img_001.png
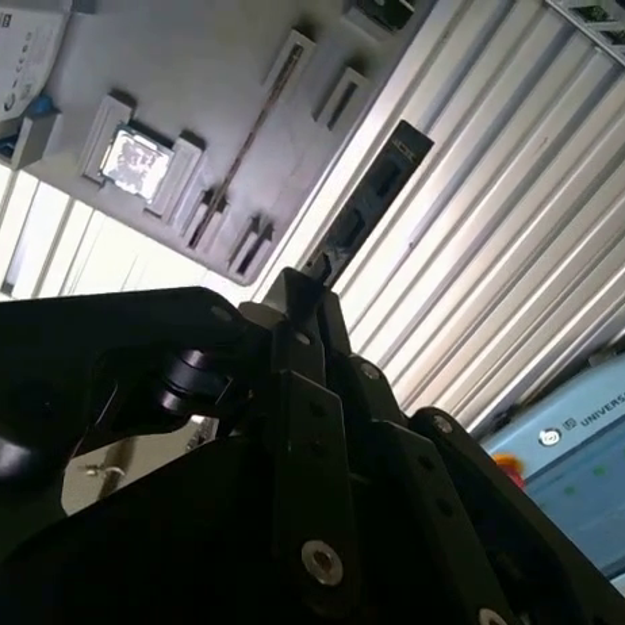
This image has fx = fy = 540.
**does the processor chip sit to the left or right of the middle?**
left

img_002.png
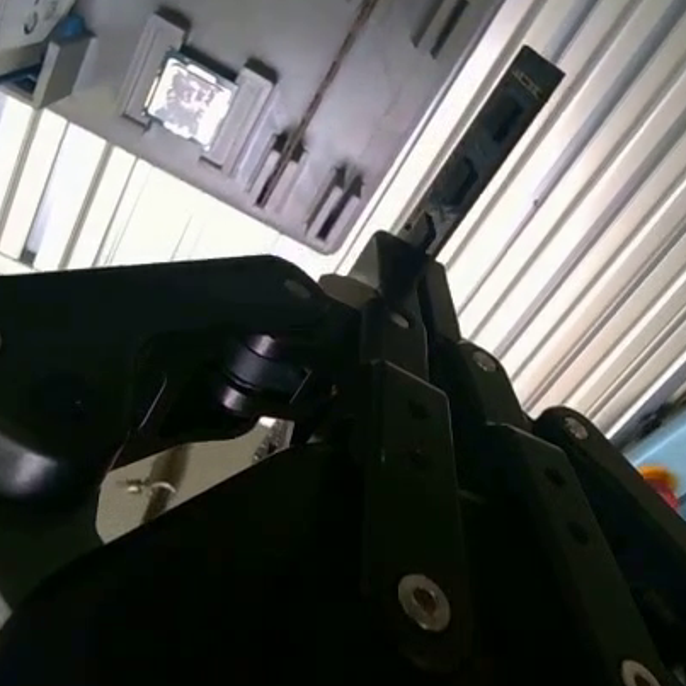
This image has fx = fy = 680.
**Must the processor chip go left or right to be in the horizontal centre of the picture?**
right

